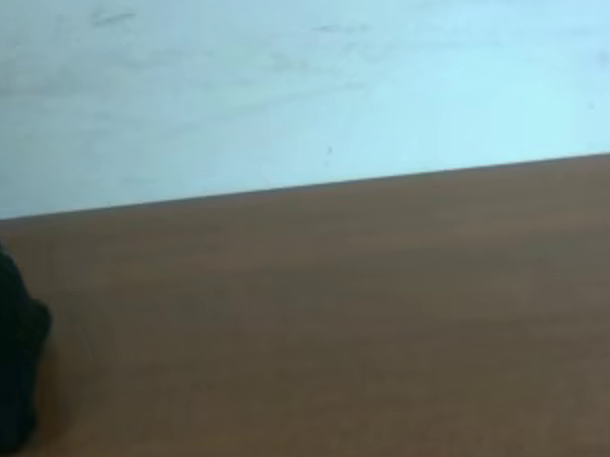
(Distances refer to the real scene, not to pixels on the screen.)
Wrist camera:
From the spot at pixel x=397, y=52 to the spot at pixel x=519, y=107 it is 5.6 in.
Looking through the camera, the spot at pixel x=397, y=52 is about 23.7 in away.
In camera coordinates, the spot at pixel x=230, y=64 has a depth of 22.8 in.
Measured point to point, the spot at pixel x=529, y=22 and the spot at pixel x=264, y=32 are 9.6 in apart.
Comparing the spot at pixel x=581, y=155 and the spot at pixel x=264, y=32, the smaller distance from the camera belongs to the spot at pixel x=264, y=32.
